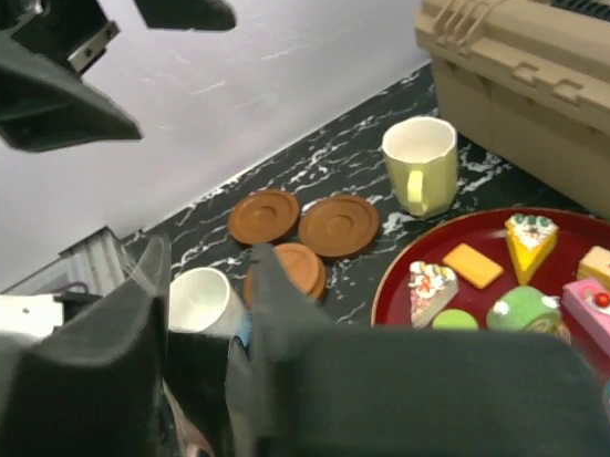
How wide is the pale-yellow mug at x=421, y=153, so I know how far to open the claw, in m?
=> 0.079m.
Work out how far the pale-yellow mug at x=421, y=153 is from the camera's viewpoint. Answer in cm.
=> 57.3cm.
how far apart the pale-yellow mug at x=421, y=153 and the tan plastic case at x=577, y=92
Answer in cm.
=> 17.1cm.
